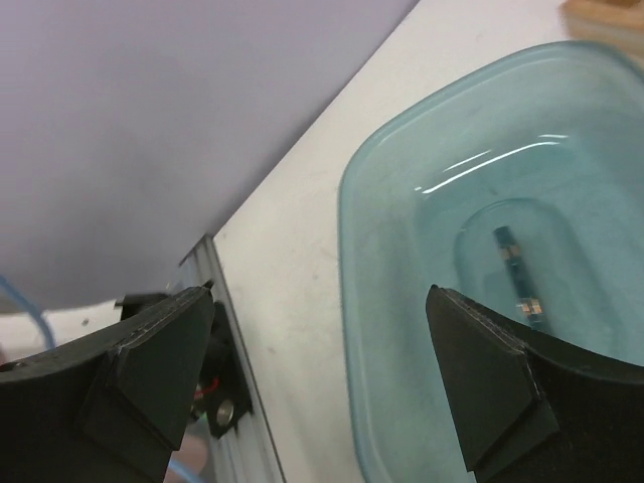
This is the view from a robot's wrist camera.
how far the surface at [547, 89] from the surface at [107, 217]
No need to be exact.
0.65 m
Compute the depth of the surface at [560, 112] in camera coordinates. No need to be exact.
0.36 m
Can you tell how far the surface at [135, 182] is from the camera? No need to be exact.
0.65 m
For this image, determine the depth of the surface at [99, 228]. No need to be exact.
0.67 m
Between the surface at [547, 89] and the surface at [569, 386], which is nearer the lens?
the surface at [569, 386]
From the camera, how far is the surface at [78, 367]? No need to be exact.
0.07 m
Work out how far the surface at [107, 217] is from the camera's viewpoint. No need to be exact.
0.66 m
